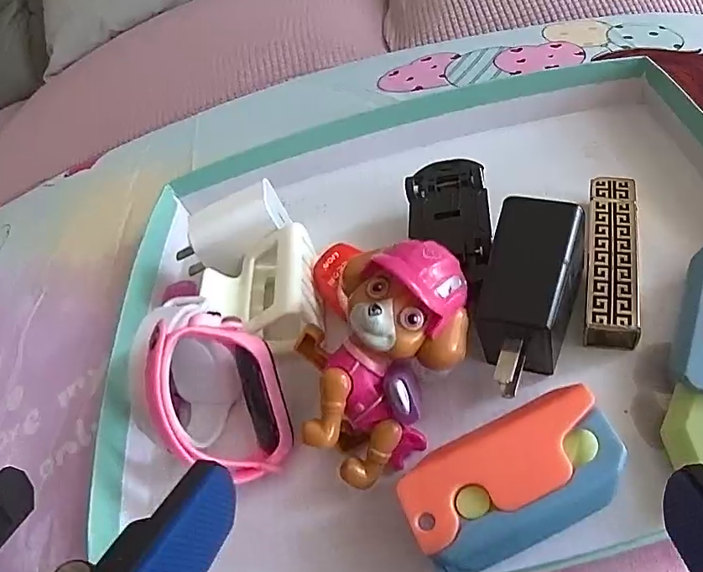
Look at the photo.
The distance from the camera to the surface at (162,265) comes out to 27.4 cm.
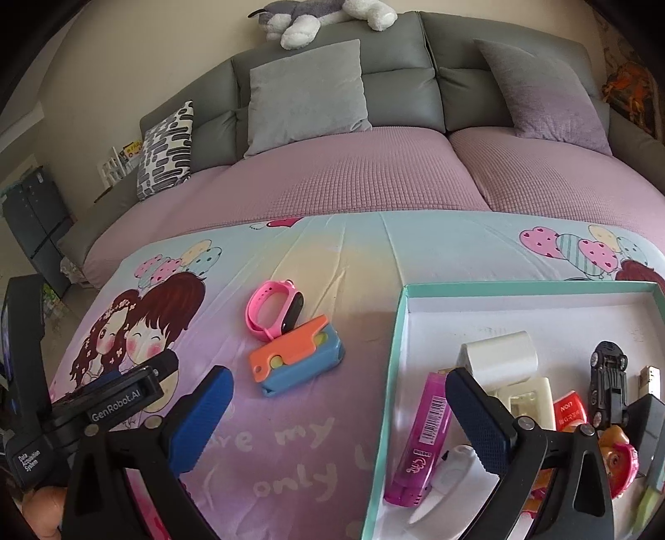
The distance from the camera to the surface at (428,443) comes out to 10.9 cm.
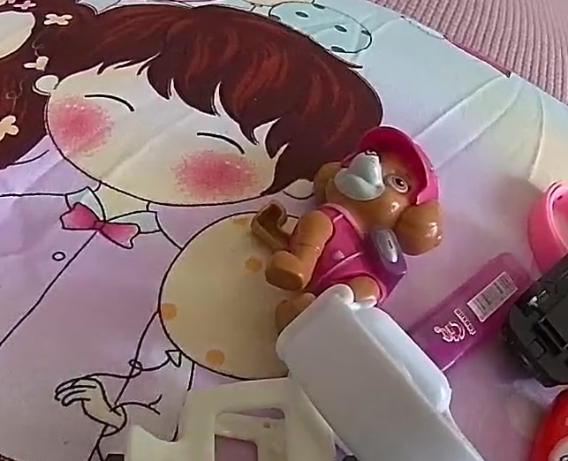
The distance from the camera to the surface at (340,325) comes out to 11.3 cm.
